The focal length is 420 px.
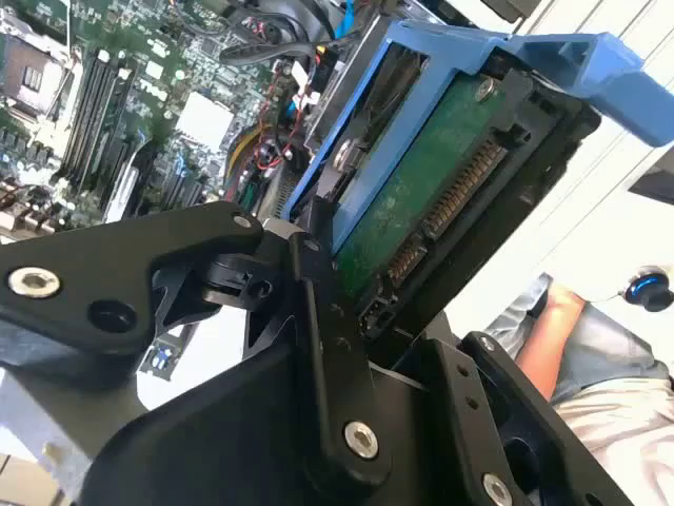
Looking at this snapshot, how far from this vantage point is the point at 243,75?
398 millimetres

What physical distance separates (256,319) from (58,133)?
1.405 feet

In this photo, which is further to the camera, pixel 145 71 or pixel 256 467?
pixel 145 71

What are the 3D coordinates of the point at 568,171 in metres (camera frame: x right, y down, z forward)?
(0.260, -0.089, 0.461)

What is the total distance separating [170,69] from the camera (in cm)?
39.5

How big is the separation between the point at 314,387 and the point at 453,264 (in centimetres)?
5.1

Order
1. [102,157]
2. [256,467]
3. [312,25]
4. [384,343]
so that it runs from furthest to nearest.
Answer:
[102,157]
[312,25]
[384,343]
[256,467]

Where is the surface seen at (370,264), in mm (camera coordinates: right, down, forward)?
(10, 4, 117)

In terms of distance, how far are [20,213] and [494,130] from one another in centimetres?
53.1

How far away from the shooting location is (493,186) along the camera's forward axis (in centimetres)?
9.5

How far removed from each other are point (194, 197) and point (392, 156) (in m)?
0.373

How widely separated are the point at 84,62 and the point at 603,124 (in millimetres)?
522

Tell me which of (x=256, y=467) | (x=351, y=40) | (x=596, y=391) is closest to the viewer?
(x=256, y=467)

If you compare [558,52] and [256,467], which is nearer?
[256,467]

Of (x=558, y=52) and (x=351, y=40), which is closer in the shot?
(x=558, y=52)

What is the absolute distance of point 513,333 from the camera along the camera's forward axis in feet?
2.367

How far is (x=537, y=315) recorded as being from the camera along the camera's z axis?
756 mm

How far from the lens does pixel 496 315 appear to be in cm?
56.9

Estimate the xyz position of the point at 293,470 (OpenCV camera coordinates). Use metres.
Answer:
(-0.006, 0.034, 0.063)

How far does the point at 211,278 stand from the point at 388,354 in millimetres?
52

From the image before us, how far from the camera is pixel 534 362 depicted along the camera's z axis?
72.6cm

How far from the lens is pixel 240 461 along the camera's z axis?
61 mm

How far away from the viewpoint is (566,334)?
28.79 inches
